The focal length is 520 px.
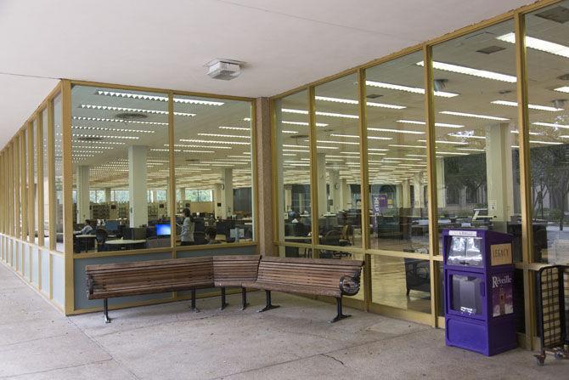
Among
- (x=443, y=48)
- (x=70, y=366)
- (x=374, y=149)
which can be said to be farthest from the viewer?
(x=374, y=149)

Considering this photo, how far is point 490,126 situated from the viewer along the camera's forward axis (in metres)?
5.55

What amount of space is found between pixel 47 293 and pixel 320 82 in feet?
17.3

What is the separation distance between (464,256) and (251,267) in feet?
10.3

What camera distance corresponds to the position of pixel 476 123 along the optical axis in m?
6.02

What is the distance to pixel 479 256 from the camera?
4.77 metres

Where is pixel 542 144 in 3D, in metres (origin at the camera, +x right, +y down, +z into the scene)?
(2.44, -0.43, 4.89)

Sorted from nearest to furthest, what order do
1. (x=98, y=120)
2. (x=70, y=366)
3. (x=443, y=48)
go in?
(x=70, y=366) < (x=443, y=48) < (x=98, y=120)

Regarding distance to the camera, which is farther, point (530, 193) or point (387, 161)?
point (387, 161)

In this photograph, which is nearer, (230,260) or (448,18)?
(448,18)

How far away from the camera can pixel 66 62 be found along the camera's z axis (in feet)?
20.2

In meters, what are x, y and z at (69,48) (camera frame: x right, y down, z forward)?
(-2.34, -1.54, 5.62)

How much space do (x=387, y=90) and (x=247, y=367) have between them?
397 cm

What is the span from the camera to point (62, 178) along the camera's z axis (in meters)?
7.12

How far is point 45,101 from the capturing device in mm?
8086

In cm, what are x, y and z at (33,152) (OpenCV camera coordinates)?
(-465, -69, 959)

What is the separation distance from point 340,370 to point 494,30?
144 inches

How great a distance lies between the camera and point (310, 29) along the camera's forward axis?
526 centimetres

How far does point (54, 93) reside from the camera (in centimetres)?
746

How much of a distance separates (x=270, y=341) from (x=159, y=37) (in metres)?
3.34

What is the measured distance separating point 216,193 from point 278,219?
1.57 meters

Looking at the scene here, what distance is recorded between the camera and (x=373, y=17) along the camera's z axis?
16.3 feet

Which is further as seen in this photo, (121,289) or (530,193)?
(121,289)
